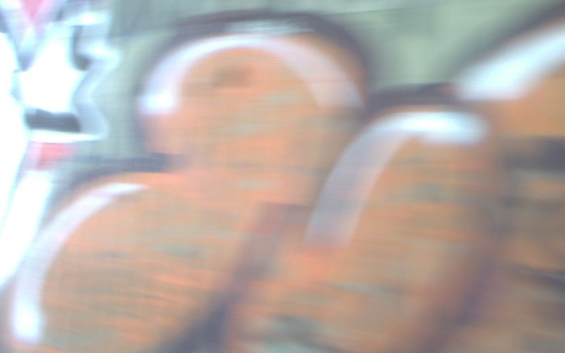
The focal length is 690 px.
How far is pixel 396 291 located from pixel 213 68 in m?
0.96

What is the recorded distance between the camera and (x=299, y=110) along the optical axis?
6.27ft

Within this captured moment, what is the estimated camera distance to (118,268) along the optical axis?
2.29 m

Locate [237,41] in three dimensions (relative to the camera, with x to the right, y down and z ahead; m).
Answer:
(-0.13, -0.38, 2.12)

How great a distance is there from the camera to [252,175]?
6.65ft

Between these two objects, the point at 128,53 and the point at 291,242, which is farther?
the point at 128,53

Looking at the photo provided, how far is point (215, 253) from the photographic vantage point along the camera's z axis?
81.4 inches

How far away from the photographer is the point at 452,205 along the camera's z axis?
167 cm

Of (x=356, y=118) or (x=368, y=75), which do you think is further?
(x=356, y=118)

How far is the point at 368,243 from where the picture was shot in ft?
5.77

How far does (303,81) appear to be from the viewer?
192 centimetres

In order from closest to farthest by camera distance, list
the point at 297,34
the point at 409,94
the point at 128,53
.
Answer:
the point at 409,94 → the point at 297,34 → the point at 128,53

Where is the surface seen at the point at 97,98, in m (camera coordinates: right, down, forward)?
(-0.62, -0.25, 2.47)

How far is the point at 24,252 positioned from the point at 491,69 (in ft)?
5.97

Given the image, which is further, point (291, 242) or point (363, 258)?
point (291, 242)

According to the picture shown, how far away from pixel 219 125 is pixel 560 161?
41.3 inches

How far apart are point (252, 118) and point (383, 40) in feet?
1.83

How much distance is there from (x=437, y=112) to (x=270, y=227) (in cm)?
57

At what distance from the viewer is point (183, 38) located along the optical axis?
7.28ft

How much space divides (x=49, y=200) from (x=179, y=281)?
26.8 inches

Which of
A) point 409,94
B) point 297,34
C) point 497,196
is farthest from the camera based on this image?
point 297,34

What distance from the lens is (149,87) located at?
91.5 inches

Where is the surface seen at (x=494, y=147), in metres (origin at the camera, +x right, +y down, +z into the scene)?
(0.46, -0.06, 1.47)
